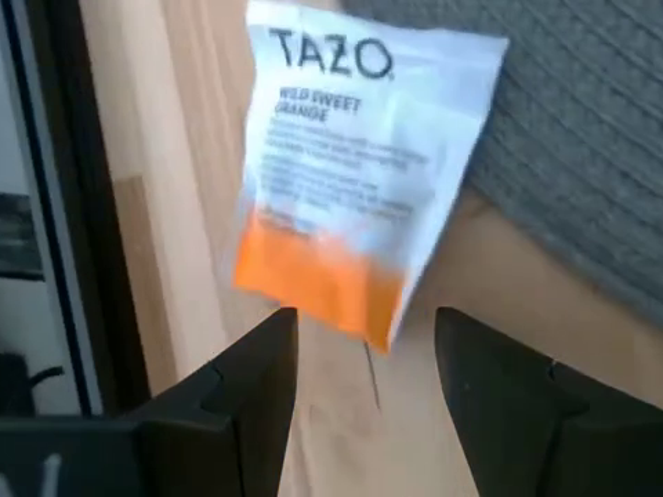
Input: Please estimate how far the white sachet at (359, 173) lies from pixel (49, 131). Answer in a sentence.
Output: The white sachet at (359, 173) and pixel (49, 131) sit about 107 millimetres from each other.
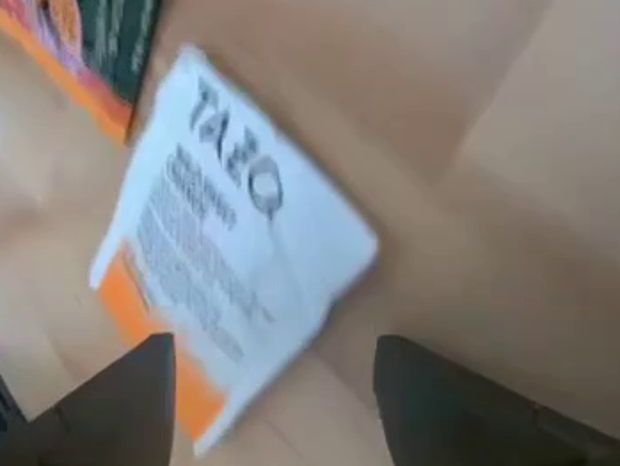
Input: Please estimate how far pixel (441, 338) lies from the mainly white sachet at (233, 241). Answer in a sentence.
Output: Pixel (441, 338) and the mainly white sachet at (233, 241) sit about 49 millimetres from each other.
